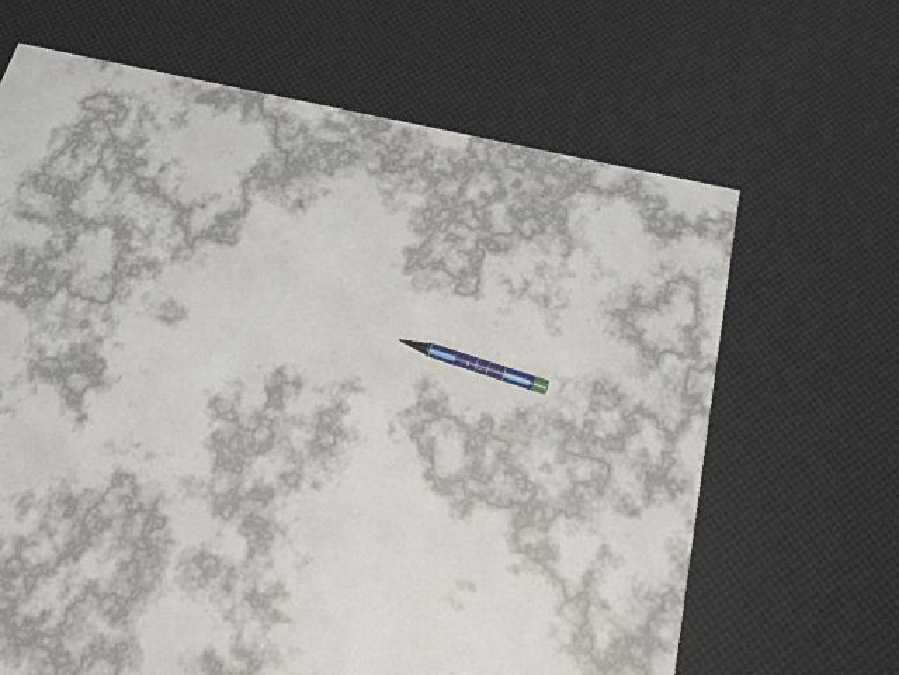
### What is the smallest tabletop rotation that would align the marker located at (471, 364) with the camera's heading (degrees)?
About 71°

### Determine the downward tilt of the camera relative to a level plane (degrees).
About 75°

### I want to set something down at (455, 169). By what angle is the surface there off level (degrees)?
About 0°

